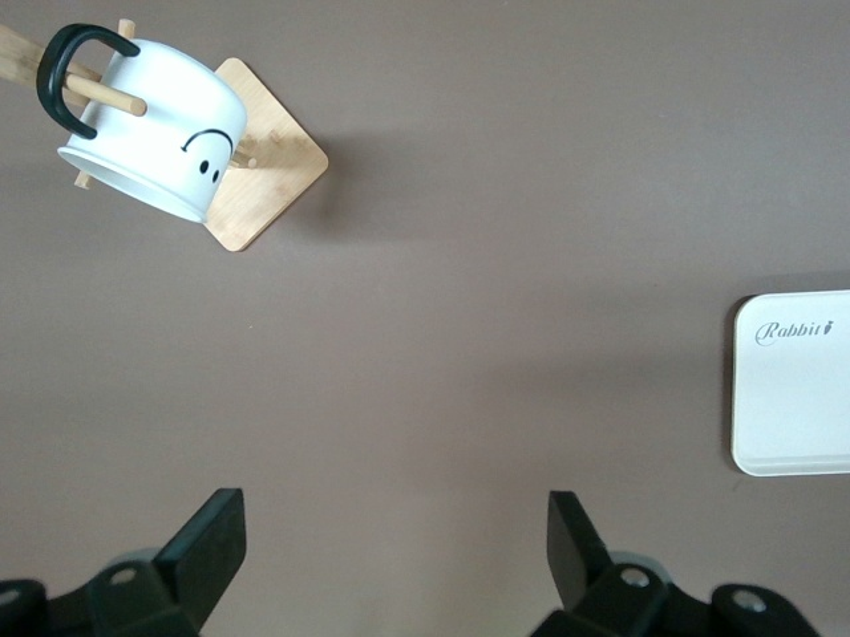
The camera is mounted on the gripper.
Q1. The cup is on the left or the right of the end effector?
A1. From what I can see, left.

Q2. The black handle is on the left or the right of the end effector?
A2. From what I can see, left.

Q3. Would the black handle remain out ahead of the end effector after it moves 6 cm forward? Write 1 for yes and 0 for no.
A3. 1

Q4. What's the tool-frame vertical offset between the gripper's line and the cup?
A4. Around 15.3 cm up, I think.

